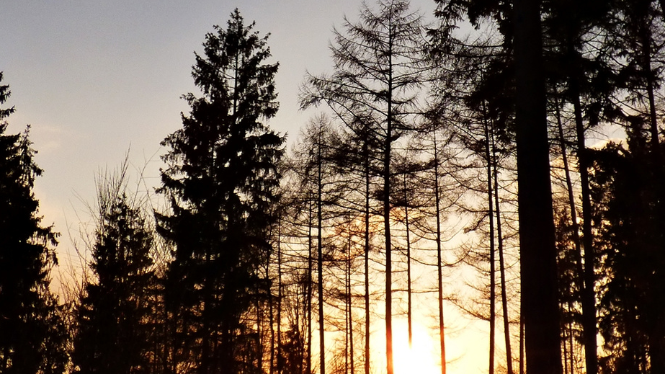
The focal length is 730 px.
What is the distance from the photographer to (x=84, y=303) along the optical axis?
241 inches

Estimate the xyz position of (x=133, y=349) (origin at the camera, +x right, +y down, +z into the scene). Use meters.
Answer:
(-1.41, 1.16, 5.24)

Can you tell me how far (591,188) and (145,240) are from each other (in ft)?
49.2

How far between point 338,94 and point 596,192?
748 cm

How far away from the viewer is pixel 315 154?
24.0 meters

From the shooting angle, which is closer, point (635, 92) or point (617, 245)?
point (635, 92)

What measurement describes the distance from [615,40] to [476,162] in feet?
23.1

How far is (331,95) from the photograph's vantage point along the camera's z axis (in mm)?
20180

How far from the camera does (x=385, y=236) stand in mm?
22728

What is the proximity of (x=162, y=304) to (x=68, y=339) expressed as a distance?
824 millimetres

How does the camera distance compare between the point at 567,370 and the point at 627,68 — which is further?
the point at 627,68

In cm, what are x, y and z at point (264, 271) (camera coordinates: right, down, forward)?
(-231, 292, 2529)

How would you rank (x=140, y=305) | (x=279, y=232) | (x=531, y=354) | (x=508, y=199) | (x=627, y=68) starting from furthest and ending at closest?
(x=279, y=232) > (x=508, y=199) > (x=627, y=68) > (x=531, y=354) > (x=140, y=305)

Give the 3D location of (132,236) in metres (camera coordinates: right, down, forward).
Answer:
(-1.73, 0.43, 6.46)

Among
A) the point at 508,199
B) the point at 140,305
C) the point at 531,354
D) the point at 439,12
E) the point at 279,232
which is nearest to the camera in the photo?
the point at 140,305

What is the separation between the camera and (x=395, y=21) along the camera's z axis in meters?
21.0

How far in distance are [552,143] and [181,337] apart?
14150 mm

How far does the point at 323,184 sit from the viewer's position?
23.5 meters

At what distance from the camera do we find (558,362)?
26.0 feet

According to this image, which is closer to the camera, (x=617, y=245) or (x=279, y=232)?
(x=617, y=245)

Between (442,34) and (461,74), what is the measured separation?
1.02 metres

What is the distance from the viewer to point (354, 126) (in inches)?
819

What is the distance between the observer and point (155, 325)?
18.2 ft
